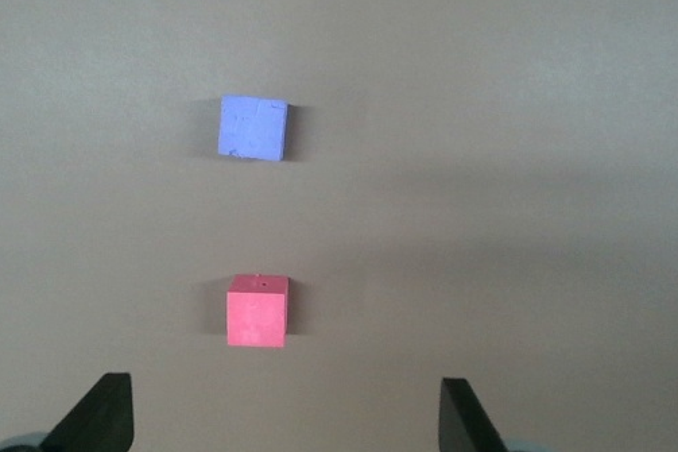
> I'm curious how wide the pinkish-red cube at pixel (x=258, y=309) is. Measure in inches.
2.5 in.
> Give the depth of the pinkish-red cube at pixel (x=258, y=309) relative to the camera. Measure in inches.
21.3 in.
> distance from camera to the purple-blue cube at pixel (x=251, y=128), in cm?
50.9 cm.
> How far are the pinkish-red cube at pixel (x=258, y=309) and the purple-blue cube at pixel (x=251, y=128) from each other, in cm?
18.5 cm.
